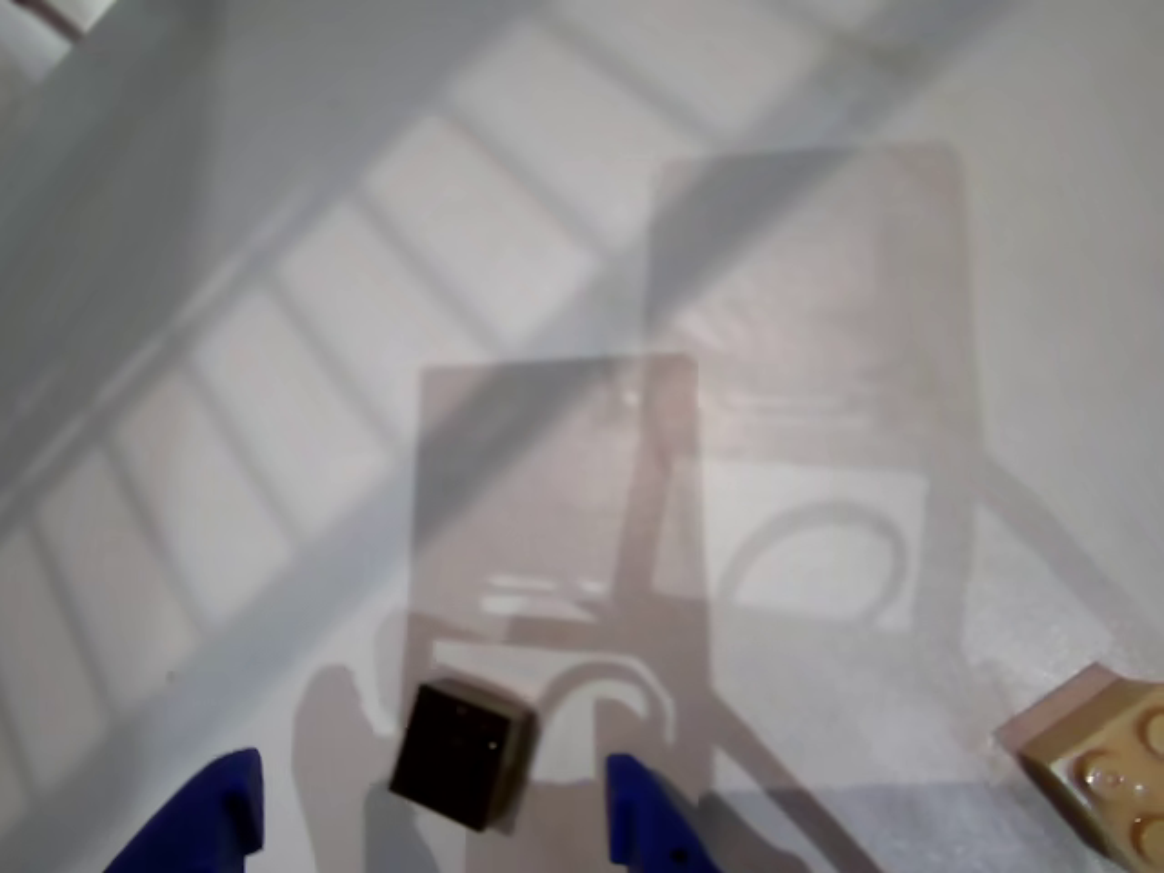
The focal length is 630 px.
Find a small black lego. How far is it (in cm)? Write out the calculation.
Location: (462, 750)
Opposite edges: (405, 736), (527, 773)
Size in the image = √((527 − 405)² + (773 − 736)²) = 127 px
Actual size ≈ 2.0 cm
Depth = focal length × actual size ÷ size in the image = 630 × 2.0 ÷ 127 = 9.9 cm
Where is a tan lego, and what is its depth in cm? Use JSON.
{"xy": [1095, 757], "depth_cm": 7.0}
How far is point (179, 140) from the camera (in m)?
0.15
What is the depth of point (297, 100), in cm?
14.1
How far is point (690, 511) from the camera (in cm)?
9.7
